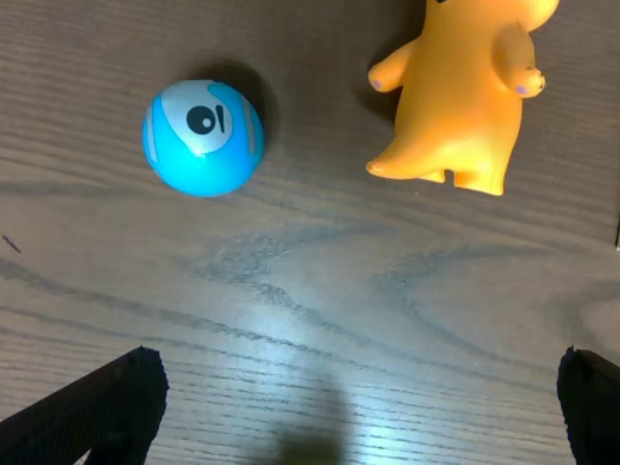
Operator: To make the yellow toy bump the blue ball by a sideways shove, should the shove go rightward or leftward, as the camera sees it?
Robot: leftward
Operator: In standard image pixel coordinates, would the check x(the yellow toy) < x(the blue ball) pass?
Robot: no
